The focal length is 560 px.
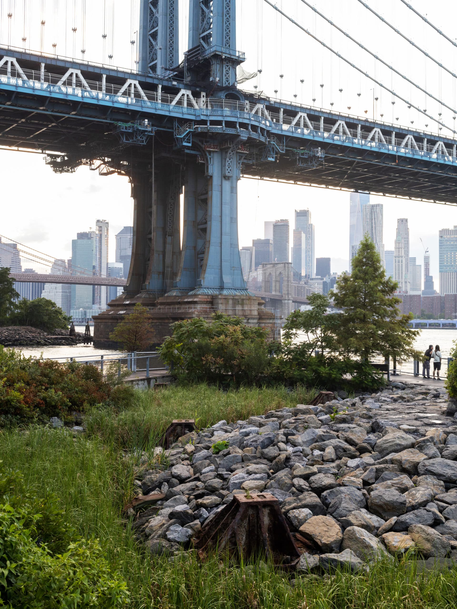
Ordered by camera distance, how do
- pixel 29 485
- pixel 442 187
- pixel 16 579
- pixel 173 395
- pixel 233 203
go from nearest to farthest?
pixel 16 579 < pixel 29 485 < pixel 173 395 < pixel 233 203 < pixel 442 187

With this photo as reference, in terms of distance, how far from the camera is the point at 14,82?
35.5 meters

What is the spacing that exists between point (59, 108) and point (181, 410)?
3226 cm

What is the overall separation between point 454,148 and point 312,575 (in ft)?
226

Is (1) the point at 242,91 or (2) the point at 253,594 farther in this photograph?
(1) the point at 242,91

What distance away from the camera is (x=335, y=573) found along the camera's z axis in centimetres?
577

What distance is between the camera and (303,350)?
20.2m

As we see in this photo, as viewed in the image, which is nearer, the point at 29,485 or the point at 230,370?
the point at 29,485

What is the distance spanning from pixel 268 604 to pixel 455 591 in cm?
175

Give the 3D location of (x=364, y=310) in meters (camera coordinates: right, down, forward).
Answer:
(5.23, 0.21, 21.39)

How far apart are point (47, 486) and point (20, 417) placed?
487 cm

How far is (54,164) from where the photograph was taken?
5100cm

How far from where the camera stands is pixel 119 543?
645 cm

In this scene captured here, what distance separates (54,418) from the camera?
12359 millimetres

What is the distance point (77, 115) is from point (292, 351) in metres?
27.8

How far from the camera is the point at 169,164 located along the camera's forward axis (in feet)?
166

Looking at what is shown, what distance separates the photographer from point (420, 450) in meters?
9.29

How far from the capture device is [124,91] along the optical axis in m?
43.8

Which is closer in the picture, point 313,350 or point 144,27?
point 313,350

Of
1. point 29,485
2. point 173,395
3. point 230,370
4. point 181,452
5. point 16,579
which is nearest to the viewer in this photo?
point 16,579

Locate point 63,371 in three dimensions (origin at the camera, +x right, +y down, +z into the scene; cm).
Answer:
(-420, 172, 1417)

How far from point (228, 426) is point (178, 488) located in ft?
13.6

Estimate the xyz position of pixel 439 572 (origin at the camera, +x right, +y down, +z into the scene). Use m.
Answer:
(2.11, 2.67, 5.56)
